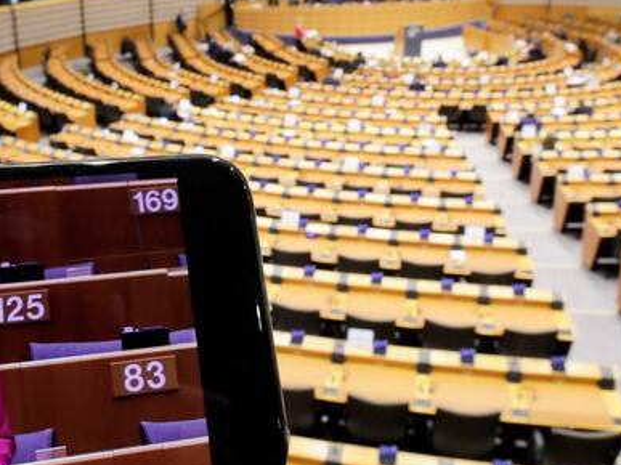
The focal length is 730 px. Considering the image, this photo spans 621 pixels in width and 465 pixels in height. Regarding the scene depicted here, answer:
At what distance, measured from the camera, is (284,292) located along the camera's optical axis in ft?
24.3

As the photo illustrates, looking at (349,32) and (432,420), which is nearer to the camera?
(432,420)

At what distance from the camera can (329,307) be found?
7197mm

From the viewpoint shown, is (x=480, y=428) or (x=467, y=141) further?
(x=467, y=141)

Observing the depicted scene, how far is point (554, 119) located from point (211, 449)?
14.7 metres

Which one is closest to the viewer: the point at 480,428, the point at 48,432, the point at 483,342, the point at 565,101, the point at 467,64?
the point at 48,432

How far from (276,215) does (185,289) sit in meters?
8.25

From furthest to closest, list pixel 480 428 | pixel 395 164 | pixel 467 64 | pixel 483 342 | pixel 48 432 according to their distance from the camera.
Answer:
pixel 467 64
pixel 395 164
pixel 483 342
pixel 480 428
pixel 48 432

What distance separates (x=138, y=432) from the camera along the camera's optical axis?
4.49 ft

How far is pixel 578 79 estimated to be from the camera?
18721 mm

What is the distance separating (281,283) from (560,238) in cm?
523

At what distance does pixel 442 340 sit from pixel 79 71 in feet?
60.1

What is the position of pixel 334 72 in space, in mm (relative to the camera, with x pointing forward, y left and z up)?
(22328, -716, 4930)

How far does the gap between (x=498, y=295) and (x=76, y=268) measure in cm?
636

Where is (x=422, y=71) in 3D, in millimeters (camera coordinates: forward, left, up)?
(21123, -3212, 4672)

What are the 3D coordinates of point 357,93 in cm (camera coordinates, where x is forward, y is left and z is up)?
(1767, -111, 338)

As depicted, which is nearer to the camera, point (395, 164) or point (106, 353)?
point (106, 353)

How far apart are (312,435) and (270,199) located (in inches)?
180

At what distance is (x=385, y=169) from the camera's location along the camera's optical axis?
460 inches

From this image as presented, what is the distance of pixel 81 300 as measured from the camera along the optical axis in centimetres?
150

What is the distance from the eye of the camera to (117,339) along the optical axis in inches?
58.3

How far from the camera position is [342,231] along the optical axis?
8943 mm

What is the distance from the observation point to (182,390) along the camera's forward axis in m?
1.38
